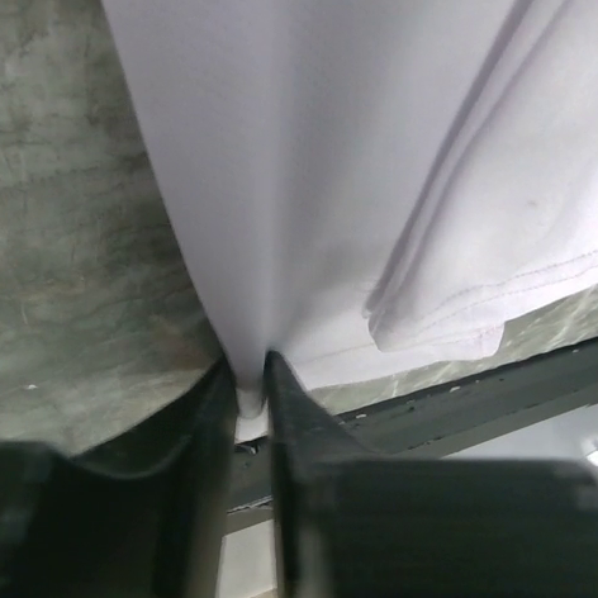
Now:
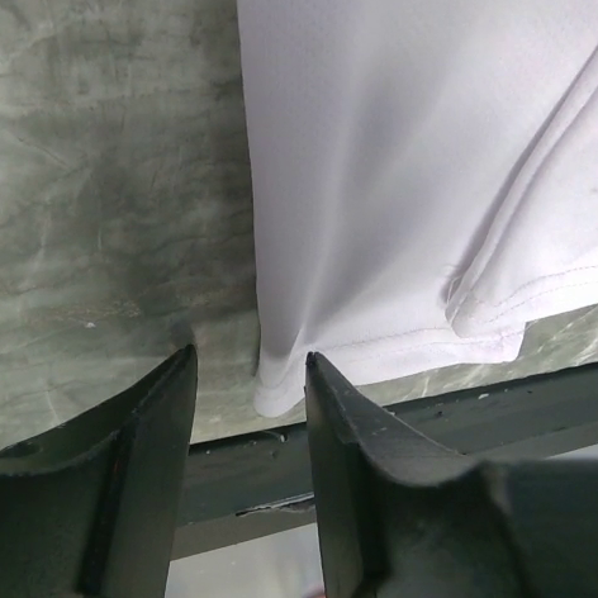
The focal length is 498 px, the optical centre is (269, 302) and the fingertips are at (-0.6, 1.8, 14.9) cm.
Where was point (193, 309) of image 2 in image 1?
[140, 359]
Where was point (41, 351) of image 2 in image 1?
out of view
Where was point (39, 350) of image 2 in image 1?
out of view
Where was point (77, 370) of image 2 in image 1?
[27, 424]
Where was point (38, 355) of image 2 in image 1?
out of view
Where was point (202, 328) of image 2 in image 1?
[153, 373]
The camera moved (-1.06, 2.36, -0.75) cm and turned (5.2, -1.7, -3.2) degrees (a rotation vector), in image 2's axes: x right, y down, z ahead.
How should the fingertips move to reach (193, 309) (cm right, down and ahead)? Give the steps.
Same point in image 1: (140, 359)
Lens distortion: small
Corrected for the turn = (140, 359) rotated by (-5.2, 1.7, 3.2) degrees = (150, 398)
Disparity in y = 398 − 309 = 89 px
Pixels from centre = 398 − 302 = 96 px
Depth = (focal length × move down − pixels from centre × move ahead) ÷ disparity = (498 × 2.36 − 96 × (-0.75)) ÷ 89 = (1175.28 − (-72)) ÷ 89 = 1247.28 ÷ 89 = 14.0 cm
Right of the camera = (x − centre x) × depth ÷ focal length = (193 − 269) × 14.0 ÷ 498 = -2.1 cm
Down from the camera = (y − centre y) × depth ÷ focal length = (309 − 302) × 14.0 ÷ 498 = 0.2 cm
Offset = (right, down, depth) − fingertips = (-2.1, 0.2, 14.0) − (-0.6, 1.8, 14.9) = (-1.5, -1.6, -0.9) cm
Is that point where the fingertips would close? maybe
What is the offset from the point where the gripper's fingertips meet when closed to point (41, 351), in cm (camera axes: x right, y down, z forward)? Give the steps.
Same point in image 1: out of view, so can't triangulate
Depth by eye ≈ 13.5 cm
Right of the camera = (x − centre x) × depth ÷ focal length = (41 − 269) × 13.5 ÷ 498 = -6.2 cm
Down from the camera = (y − centre y) × depth ÷ focal length = (351 − 302) × 13.5 ÷ 498 = 1.3 cm
Offset = (right, down, depth) − fingertips = (-6.2, 1.3, 13.5) − (-0.6, 1.8, 14.9) = (-5.6, -0.5, -1.4) cm
Is that point where the fingertips would close? no
